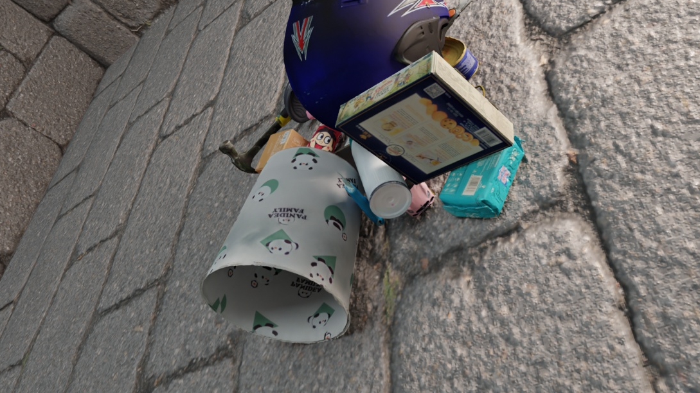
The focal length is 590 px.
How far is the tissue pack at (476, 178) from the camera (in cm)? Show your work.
Opposite edges: (515, 135), (482, 218)
Physical size parallel to the image plane ≈ 13.1 cm
Size in pixels = sqrt((515 - 482)^2 + (218 - 135)^2) = 89 px
Distance from the camera = focal length * physical size / size in pixels = 590 * 13.1 / 89 = 86.8 cm
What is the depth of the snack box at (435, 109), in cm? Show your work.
Opposite edges: (336, 121), (513, 141)
Physical size parallel to the image plane ≈ 25.2 cm
Size in pixels = sqrt((513 - 336)^2 + (141 - 121)^2) = 178 px
Distance from the camera = focal length * physical size / size in pixels = 590 * 25.2 / 178 = 83.5 cm
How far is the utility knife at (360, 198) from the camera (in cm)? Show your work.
Opposite edges: (341, 177), (382, 224)
Physical size parallel to the image plane ≈ 9.8 cm
Size in pixels = sqrt((382 - 341)^2 + (224 - 177)^2) = 62 px
Distance from the camera = focal length * physical size / size in pixels = 590 * 9.8 / 62 = 93.3 cm
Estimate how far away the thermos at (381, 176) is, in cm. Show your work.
Opposite edges: (355, 141), (384, 219)
Physical size parallel to the image plane ≈ 13.8 cm
Size in pixels = sqrt((384 - 355)^2 + (219 - 141)^2) = 83 px
Distance from the camera = focal length * physical size / size in pixels = 590 * 13.8 / 83 = 98.1 cm
